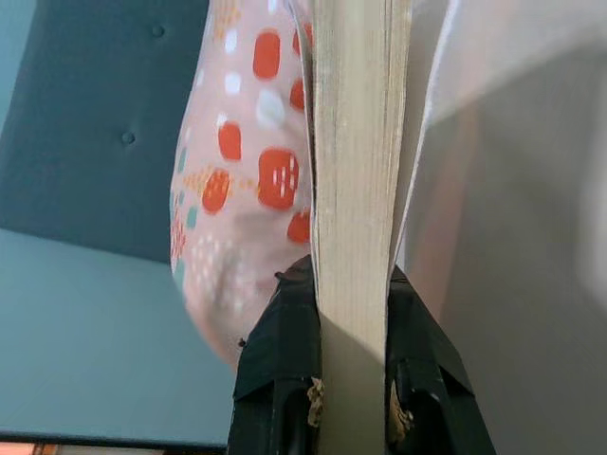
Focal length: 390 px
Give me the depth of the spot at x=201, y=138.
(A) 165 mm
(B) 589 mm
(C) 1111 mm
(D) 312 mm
D

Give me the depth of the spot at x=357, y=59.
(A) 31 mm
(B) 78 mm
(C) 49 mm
B

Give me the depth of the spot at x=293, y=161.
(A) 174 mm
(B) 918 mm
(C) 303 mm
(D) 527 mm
C

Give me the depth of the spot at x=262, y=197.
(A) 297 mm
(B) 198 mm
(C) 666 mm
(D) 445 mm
A

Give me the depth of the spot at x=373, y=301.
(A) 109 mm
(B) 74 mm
B

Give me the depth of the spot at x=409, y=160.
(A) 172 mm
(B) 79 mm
B

